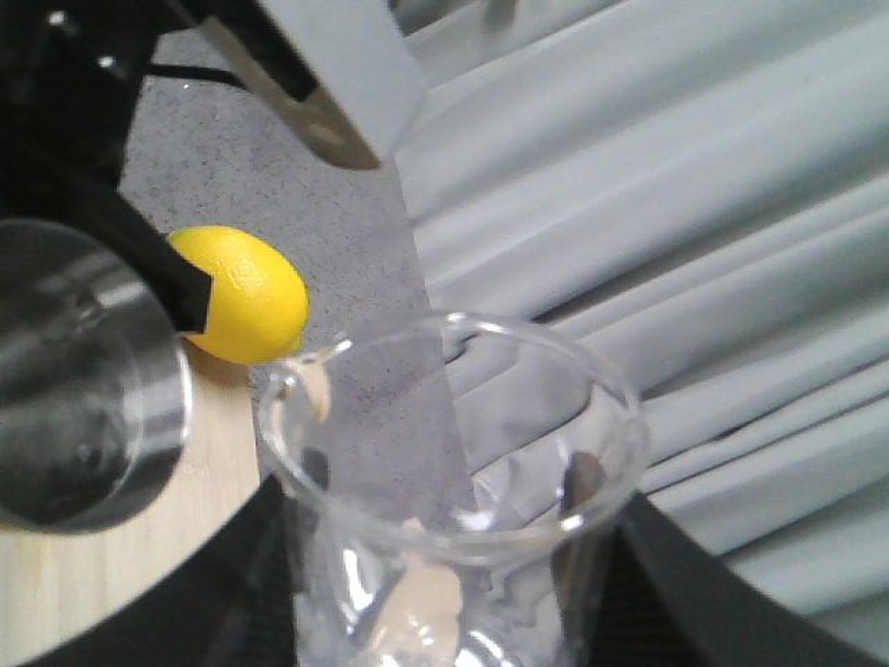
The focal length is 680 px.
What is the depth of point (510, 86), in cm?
80.4
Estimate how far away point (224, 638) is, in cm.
6.7
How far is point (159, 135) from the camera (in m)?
0.464
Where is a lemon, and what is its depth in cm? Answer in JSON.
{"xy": [257, 313], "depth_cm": 34.7}
